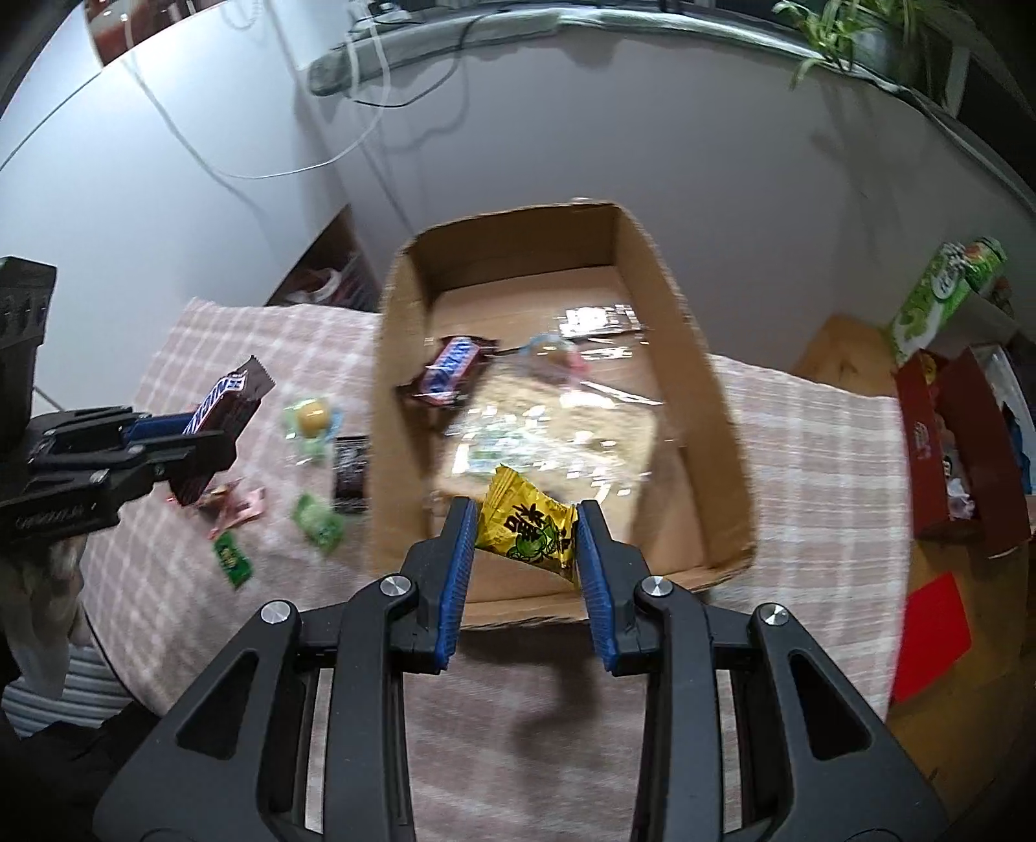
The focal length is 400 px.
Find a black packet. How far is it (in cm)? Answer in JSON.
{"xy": [351, 473], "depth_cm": 24.1}
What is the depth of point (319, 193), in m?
0.605
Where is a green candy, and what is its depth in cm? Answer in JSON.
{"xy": [316, 521], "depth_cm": 23.3}
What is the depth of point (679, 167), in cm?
45.9
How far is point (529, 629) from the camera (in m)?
0.192
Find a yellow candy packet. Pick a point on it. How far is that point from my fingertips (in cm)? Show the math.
Where the fingertips would meet: pixel (523, 519), depth ≈ 12.9 cm
Yellow candy packet: pixel (527, 527), depth ≈ 12.0 cm
Ahead = object depth - fingertip depth = 12.0 - 12.9 = -0.9 cm
Right of the fingertips ≈ 0.1 cm
Down from the fingertips ≈ 0.0 cm
Total distance = √(ahead² + right² + down²) = √((-0.9)² + 0.1² + 0.0²) = 0.9 cm
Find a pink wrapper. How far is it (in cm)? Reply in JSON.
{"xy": [243, 508], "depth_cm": 24.2}
